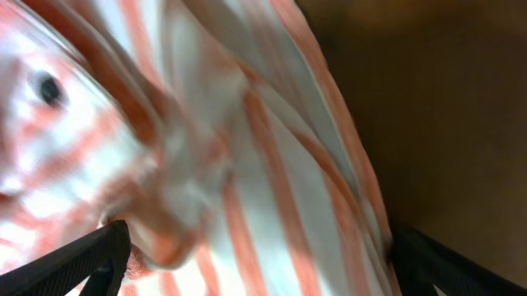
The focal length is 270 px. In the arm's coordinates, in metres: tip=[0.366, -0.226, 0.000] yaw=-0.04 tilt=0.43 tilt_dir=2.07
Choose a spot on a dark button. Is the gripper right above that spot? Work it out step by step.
Dark button: at (48, 87)
Where the gripper would land: (261, 243)
Gap right in the image ≈ -0.081 m
Gap up in the image ≈ 0.057 m
Image right, in the arm's axes = (cos(yaw), sin(yaw)) = (cos(-0.04), sin(-0.04)) = (0.999, -0.040)
Image up, in the arm's axes = (-sin(yaw), cos(yaw)) = (0.040, 0.999)
Move = gap right × image right + gap up × image up = -0.081 × (0.999, -0.040) + 0.057 × (0.040, 0.999) = (-0.079, 0.060) m
New position = tip + move = (0.366, -0.226) + (-0.079, 0.060) = (0.287, -0.166) m
Length of the move = √((-0.079)² + 0.060²) = 0.099 m
Lined up (within 0.02 m)? 0.099 ≥ 0.02, so no
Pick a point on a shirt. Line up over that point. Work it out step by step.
Shirt: at (193, 141)
Where the gripper would land: (261, 243)
Gap right in the image ≈ -0.026 m
Gap up in the image ≈ 0.037 m
Image right, in the arm's axes = (cos(yaw), sin(yaw)) = (cos(-0.04), sin(-0.04)) = (0.999, -0.040)
Image up, in the arm's axes = (-sin(yaw), cos(yaw)) = (0.040, 0.999)
Move = gap right × image right + gap up × image up = -0.026 × (0.999, -0.040) + 0.037 × (0.040, 0.999) = (-0.024, 0.038) m
New position = tip + move = (0.366, -0.226) + (-0.024, 0.038) = (0.342, -0.188) m
Length of the move = √((-0.024)² + 0.038²) = 0.045 m
Lined up to begin with (within 0.02 m)? 0.045 ≥ 0.02, so no
